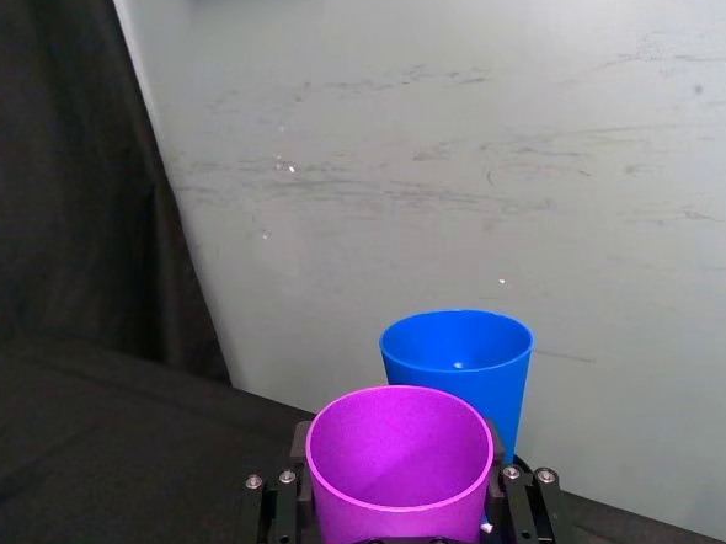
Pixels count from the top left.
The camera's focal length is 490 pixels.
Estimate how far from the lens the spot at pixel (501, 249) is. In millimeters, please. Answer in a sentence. In this image, the depth of the spot at pixel (501, 249) is roughly 588 millimeters.
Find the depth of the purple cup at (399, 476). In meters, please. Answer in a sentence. In camera coordinates, the purple cup at (399, 476) has a depth of 0.163 meters.
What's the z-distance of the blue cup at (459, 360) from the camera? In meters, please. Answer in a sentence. Along the camera's viewing axis, the blue cup at (459, 360) is 0.231 meters out.
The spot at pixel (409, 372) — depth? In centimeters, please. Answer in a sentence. From the viewpoint of this photo, the spot at pixel (409, 372) is 17.5 centimeters away.
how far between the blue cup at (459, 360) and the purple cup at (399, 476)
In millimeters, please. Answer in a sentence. The straight-line distance between the blue cup at (459, 360) and the purple cup at (399, 476) is 80 millimeters.
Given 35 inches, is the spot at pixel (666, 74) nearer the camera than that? Yes.
